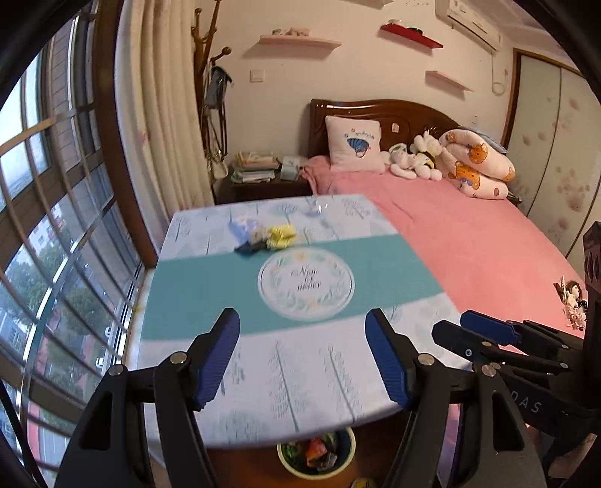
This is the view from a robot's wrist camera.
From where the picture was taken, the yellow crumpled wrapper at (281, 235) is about 0.542 m away.
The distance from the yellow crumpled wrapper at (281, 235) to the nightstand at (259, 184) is 0.807 m.
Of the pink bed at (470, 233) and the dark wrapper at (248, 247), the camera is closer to the dark wrapper.
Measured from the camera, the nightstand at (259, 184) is 1.248 m away.
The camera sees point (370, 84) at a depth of 1.275 m.
